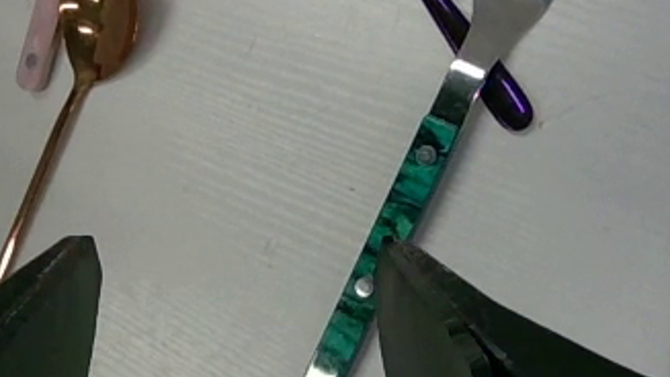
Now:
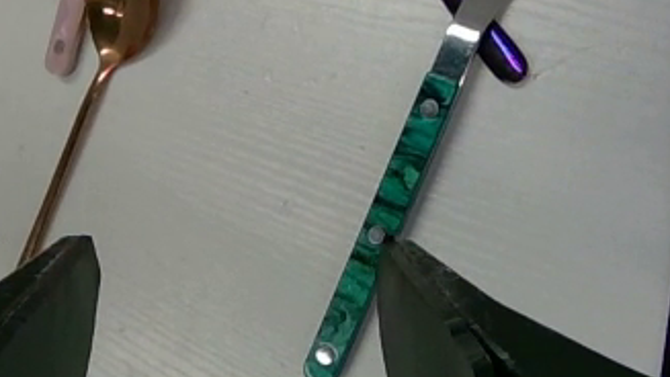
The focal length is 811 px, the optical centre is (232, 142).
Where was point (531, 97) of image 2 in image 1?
[535, 146]
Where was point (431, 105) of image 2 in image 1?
[428, 152]
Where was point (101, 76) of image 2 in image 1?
[75, 95]
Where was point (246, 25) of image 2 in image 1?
[232, 49]
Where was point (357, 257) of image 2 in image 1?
[343, 308]
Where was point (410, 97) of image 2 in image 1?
[406, 138]
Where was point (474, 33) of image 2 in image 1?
[477, 74]
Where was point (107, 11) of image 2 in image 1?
[83, 30]
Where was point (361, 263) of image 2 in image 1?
[348, 315]
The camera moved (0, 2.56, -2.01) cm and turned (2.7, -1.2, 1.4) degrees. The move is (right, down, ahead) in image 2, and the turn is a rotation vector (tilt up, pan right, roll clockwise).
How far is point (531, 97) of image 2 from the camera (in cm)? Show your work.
In image 1: (535, 146)
Lens distortion: small
With the camera's turn undone = (535, 146) rotated by (-2.7, 1.2, -1.4) degrees = (555, 177)
Parallax in y = 177 - 97 = 80 px
Pixels from centre = 177 - 142 = 35 px
Depth = (focal length * move down - pixels from centre * move ahead) / parallax = (811 * 2.56 - 35 * (-2.01)) / 80 = (2076.16 - (-70.35)) / 80 = 2146.51 / 80 = 26.8 cm
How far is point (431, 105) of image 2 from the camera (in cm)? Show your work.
In image 1: (428, 152)
Lens distortion: small
With the camera's turn undone = (428, 152) rotated by (-2.7, 1.2, -1.4) degrees = (447, 185)
Parallax in y = 185 - 105 = 80 px
Pixels from centre = 185 - 142 = 43 px
Depth = (focal length * move down - pixels from centre * move ahead) / parallax = (811 * 2.56 - 43 * (-2.01)) / 80 = (2076.16 - (-86.43)) / 80 = 2162.59 / 80 = 27.0 cm
